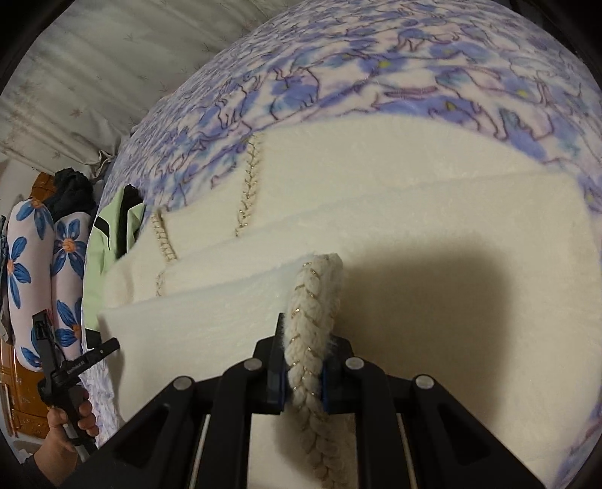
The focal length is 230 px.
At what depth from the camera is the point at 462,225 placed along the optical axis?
106 millimetres

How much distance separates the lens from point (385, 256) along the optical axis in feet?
0.41

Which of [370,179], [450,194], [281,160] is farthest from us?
[281,160]

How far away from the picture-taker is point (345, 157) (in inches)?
5.95

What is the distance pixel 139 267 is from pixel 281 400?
0.30m

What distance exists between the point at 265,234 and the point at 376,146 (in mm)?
104

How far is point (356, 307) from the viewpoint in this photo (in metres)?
0.12

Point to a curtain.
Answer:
(94, 56)

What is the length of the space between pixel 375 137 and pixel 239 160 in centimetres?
14.7

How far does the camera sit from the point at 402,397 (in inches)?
2.48

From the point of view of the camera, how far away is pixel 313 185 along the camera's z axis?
15.9 centimetres

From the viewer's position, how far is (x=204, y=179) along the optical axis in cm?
24.9

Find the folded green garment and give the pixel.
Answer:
[109,233]

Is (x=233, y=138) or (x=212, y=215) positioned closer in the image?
(x=212, y=215)

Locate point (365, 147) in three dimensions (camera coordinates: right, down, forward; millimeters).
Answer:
(45, -79, 145)

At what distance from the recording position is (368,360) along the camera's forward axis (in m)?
0.11

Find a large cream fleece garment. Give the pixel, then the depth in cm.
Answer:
(414,233), 11.9 cm

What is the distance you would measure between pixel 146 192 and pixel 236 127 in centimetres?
23.6

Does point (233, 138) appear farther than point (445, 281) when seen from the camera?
Yes

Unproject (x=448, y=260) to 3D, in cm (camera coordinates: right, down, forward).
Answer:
(7.8, 0.1, 10.6)
